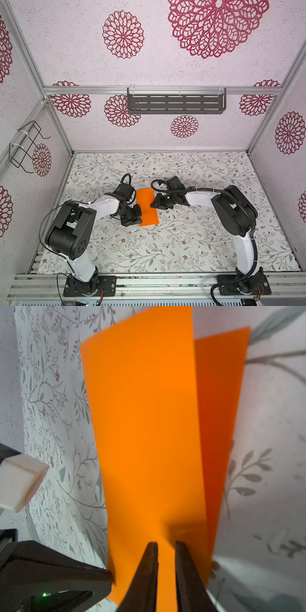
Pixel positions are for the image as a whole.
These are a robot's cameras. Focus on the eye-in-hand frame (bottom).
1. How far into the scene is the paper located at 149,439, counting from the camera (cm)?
That's 9.9 cm.
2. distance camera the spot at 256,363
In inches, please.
The camera is 2.3 in from the spot at 256,363.
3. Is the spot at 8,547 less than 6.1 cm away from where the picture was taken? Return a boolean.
false
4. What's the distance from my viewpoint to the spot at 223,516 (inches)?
The spot at 223,516 sits about 3.0 in away.
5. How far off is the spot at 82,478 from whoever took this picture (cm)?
19.7 cm.
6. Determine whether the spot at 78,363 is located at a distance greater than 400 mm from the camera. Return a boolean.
false
